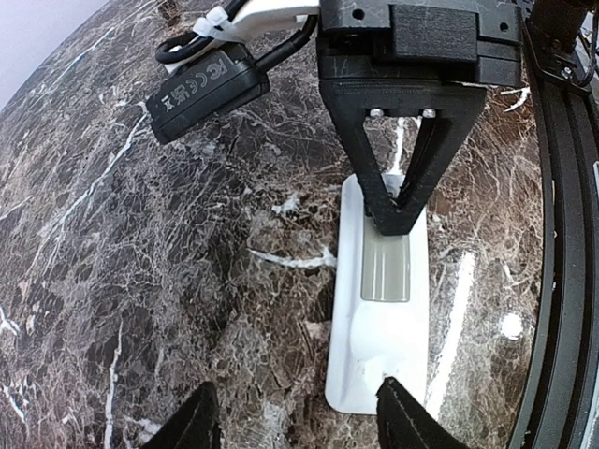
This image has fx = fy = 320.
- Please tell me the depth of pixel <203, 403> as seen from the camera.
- about 7.7 centimeters
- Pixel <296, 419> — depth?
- about 14.6 centimeters
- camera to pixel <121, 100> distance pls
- about 28.1 centimeters
